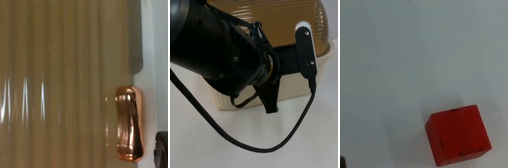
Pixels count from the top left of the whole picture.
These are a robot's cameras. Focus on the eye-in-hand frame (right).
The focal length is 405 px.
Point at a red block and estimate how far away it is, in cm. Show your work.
Position in the image: (458, 135)
Endpoints: (429, 143), (484, 126)
Size in pixels = sqrt((484 - 429)^2 + (143 - 126)^2) = 58 px
True size ≈ 6.2 cm
Depth = focal length * true size / size in pixels = 405 * 6.2 / 58 = 43.3 cm
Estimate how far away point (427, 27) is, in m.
0.518
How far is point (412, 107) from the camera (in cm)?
47.7
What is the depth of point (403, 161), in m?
0.453
